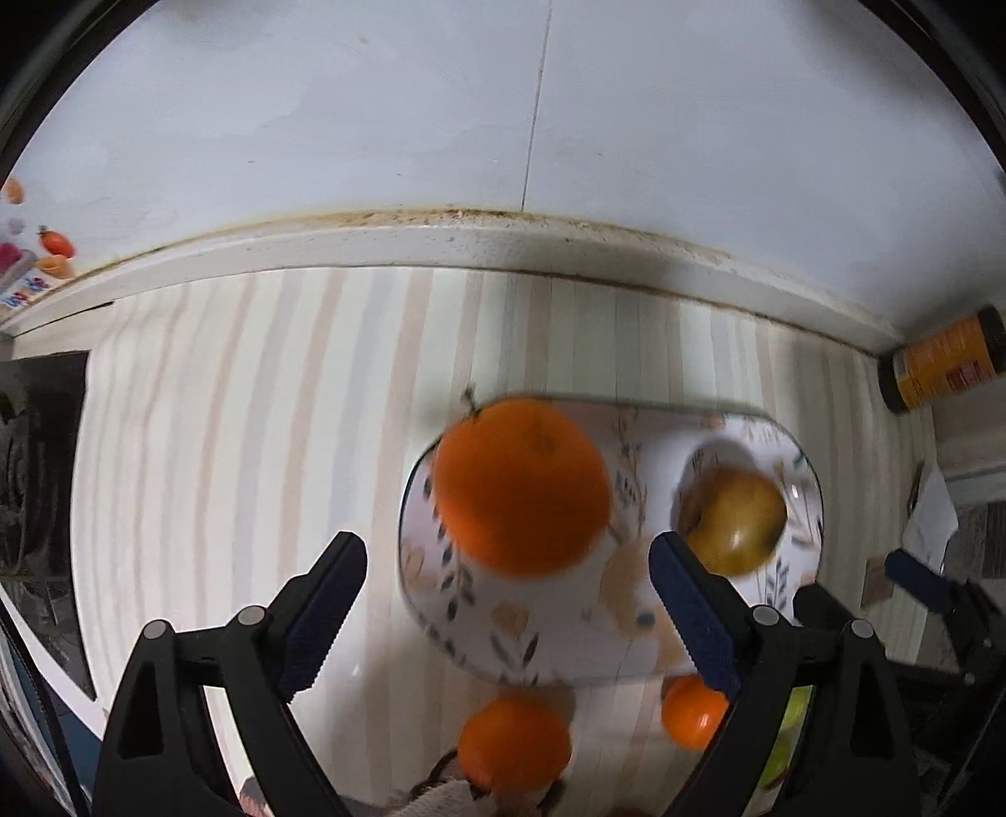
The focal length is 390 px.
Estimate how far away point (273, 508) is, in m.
0.22
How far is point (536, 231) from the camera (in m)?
0.22
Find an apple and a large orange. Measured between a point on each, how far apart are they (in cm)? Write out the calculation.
Apple: at (736, 521), depth ≈ 16.2 cm
Large orange: at (522, 484), depth ≈ 14.8 cm
Offset across the image ≈ 11.0 cm
Depth offset = 16.2 − 14.8 = 1.4 cm
Total distance = √(offset across the image² + depth offset²) = √(11.0² + 1.4²) = 11.1 cm
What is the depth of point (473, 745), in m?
0.16
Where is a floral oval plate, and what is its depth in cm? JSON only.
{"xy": [503, 654], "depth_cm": 19.1}
